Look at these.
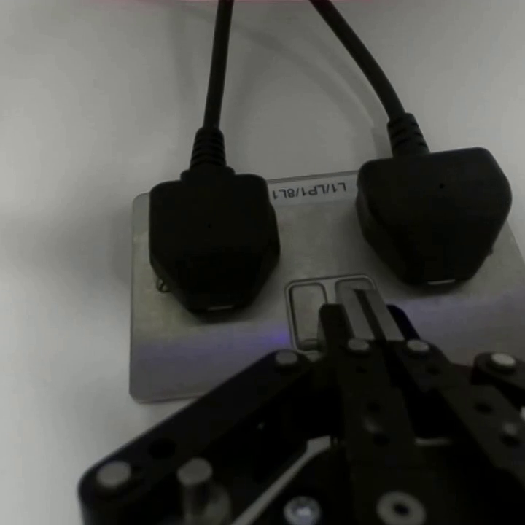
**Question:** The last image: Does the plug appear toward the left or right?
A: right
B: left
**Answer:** A

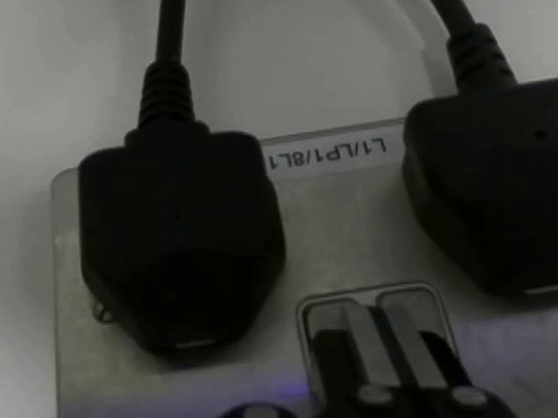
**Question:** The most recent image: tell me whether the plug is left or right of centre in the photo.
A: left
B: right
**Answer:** A

